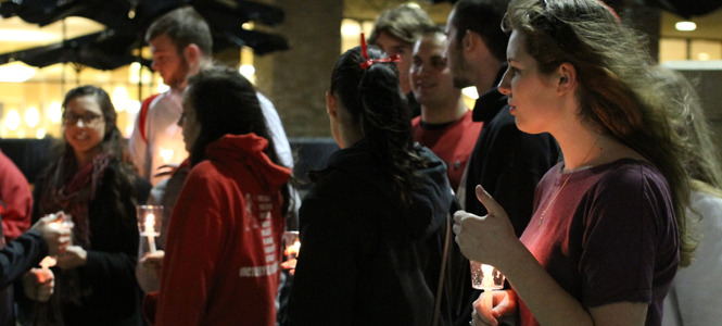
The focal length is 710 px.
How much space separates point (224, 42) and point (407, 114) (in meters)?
7.73

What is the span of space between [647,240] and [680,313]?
885 mm

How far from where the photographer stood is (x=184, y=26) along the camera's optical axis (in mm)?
4160

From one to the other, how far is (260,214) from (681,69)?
7.12ft

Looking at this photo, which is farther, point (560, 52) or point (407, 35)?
point (407, 35)

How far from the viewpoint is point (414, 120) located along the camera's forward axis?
390 cm

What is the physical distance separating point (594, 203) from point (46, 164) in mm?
5978

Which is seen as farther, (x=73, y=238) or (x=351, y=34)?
(x=351, y=34)

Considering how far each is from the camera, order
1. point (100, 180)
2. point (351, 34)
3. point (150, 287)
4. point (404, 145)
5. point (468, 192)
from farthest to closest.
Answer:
point (351, 34) → point (100, 180) → point (150, 287) → point (468, 192) → point (404, 145)

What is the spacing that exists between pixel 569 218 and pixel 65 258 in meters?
2.78

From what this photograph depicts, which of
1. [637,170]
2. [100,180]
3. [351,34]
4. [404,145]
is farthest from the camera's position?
[351,34]

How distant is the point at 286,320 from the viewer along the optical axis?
221 centimetres

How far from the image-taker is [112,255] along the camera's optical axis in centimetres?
368

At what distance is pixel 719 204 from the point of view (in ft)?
7.12

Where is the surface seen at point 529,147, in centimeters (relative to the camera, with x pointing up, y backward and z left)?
(5, -248, -59)

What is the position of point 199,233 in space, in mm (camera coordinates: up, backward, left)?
(-252, -2564, 582)

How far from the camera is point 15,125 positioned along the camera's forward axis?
49.5 feet

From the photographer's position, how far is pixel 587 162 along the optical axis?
162 centimetres

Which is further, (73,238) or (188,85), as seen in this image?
(73,238)

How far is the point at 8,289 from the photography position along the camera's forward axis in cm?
316

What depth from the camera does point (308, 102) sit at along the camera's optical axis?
35.8 ft

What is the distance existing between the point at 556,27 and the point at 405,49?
2675 mm

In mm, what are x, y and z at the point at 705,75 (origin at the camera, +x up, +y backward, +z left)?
(435, -3547, -1712)
